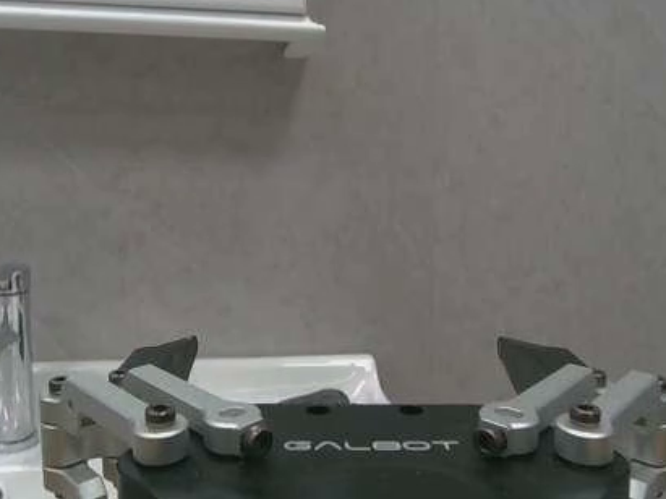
The point at (295, 127) — depth (cm)? Answer in a sentence.
The point at (295, 127) sits about 76.0cm away.
Depth reading at the point at (457, 363) (cm)? Tell me briefly.
83.5cm.
What's the distance to the point at (119, 251) from the camera position (cm)? Answer in a sentence.
Its depth is about 73.9cm.
If I drew a straight line from the point at (368, 130) to the point at (295, 127), how long would it be (cm)? Answer in a sentence.
I get 9.1cm.
